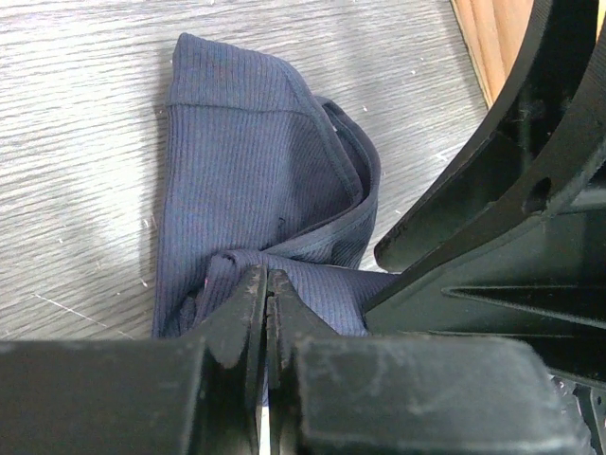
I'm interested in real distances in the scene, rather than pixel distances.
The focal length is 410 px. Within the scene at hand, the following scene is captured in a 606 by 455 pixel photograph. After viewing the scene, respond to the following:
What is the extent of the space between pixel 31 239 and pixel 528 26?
17.3 centimetres

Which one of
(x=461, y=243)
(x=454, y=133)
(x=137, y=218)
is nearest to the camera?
(x=461, y=243)

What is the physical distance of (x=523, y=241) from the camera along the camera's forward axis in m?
0.12

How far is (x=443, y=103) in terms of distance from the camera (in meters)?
0.24

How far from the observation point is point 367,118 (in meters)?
0.21

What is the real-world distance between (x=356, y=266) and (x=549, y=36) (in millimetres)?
109

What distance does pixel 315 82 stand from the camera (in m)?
0.19

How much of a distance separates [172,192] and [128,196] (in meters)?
0.02

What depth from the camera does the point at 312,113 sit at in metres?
0.17

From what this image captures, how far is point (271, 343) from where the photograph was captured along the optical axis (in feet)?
0.27

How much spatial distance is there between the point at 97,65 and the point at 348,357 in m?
0.15

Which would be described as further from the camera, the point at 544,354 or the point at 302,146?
the point at 302,146

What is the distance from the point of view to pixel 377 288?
0.16m

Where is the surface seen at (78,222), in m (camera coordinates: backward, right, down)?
(-0.134, -0.077, -0.002)

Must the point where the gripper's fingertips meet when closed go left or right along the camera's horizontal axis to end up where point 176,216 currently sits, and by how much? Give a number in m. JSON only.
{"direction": "left", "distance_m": 0.031}

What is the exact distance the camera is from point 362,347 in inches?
1.37

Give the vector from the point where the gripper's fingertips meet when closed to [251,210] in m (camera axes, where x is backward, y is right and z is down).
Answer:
(-0.008, -0.006, -0.025)

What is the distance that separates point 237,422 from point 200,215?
0.10 metres

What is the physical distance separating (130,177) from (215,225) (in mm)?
35

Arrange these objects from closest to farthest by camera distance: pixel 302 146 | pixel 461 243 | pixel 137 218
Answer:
pixel 461 243
pixel 137 218
pixel 302 146

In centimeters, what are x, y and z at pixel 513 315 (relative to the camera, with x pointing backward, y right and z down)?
(-13.4, 6.6, 2.8)

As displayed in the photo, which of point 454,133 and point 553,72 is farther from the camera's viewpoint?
point 454,133

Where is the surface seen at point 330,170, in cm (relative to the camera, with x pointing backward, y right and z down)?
(-17.7, 1.2, -2.5)

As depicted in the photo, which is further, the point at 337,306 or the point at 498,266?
the point at 337,306

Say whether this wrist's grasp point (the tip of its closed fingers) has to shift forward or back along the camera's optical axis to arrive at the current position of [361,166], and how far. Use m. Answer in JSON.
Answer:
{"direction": "forward", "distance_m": 0.037}

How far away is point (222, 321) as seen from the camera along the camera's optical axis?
91 mm

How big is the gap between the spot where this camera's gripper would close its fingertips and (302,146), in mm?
58
